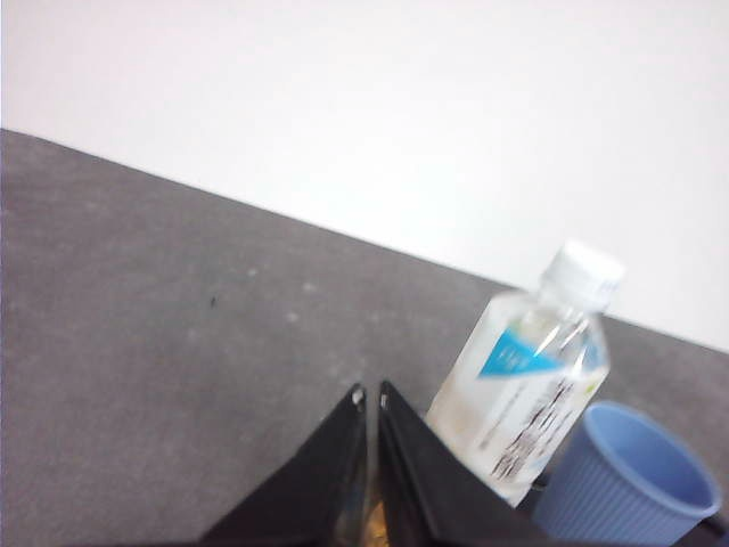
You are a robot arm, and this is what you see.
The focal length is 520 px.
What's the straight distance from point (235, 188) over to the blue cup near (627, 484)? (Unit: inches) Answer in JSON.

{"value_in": 24.1}

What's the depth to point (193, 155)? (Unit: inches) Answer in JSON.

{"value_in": 28.1}

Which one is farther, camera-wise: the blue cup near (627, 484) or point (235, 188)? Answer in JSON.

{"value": "point (235, 188)"}

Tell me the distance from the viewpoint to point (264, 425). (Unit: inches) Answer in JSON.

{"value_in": 14.7}

